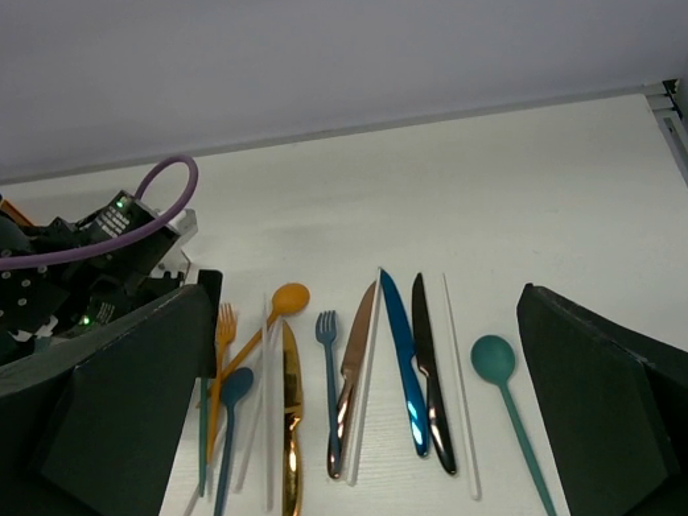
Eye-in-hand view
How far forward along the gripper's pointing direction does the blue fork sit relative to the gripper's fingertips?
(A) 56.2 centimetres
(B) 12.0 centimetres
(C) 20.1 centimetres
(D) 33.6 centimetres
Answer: (C) 20.1 centimetres
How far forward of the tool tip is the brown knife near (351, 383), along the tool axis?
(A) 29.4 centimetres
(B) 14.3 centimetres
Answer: (B) 14.3 centimetres
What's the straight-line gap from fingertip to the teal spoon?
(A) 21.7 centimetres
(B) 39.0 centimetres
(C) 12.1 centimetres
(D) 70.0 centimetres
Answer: (B) 39.0 centimetres
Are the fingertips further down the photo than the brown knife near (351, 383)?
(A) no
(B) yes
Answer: (A) no
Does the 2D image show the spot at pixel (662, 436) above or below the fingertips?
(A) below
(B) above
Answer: (A) below
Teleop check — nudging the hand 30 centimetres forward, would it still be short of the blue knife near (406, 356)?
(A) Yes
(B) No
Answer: (B) No
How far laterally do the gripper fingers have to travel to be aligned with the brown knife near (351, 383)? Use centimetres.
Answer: 0.9 centimetres to the left
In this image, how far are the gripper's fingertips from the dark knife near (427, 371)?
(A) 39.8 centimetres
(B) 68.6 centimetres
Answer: (A) 39.8 centimetres
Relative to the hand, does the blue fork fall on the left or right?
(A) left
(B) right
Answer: (A) left
